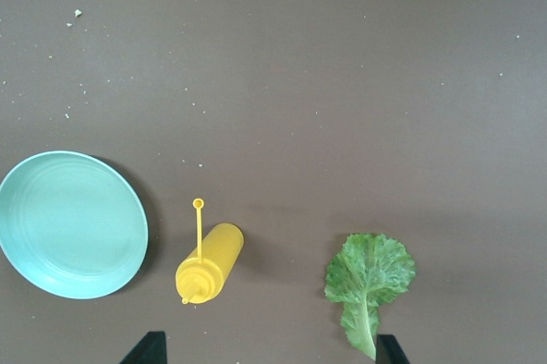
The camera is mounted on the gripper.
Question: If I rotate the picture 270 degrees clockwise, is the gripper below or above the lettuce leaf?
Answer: below

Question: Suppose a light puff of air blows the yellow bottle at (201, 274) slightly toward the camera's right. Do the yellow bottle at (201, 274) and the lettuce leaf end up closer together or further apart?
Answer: closer together

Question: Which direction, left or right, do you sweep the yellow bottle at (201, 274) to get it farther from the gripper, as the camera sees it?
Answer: left

